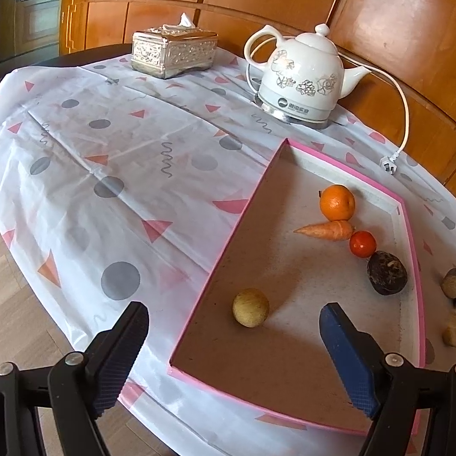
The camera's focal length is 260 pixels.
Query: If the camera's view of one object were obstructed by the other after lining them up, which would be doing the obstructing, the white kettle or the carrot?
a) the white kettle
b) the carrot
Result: b) the carrot
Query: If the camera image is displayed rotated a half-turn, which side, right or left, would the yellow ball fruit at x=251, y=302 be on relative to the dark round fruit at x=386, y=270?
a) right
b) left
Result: a) right
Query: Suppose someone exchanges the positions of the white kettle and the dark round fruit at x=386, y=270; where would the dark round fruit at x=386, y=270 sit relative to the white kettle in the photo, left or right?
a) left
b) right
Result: a) left
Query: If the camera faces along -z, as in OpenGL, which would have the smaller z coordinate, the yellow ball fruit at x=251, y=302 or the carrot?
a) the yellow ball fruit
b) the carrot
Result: b) the carrot
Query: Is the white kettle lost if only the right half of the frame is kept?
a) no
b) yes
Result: a) no
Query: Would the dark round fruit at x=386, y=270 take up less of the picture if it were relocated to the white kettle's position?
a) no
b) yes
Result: b) yes
